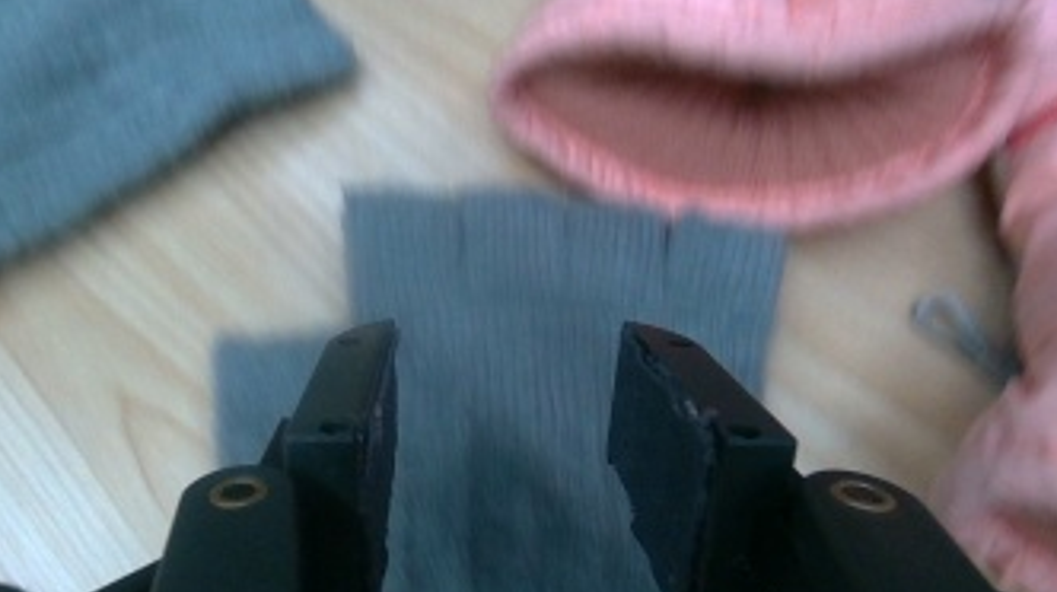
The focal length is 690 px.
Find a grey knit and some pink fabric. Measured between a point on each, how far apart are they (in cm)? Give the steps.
Grey knit: at (510, 275), depth ≈ 13.9 cm
Pink fabric: at (778, 97), depth ≈ 14.4 cm
Difference in the image plane ≈ 6.8 cm
Depth difference = 14.4 - 13.9 = 0.5 cm
Total distance = √(difference in the image plane² + depth difference²) = √(6.8² + 0.5²) = 6.8 cm
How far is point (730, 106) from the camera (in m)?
0.147
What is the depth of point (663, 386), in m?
0.081
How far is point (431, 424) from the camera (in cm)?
12.5
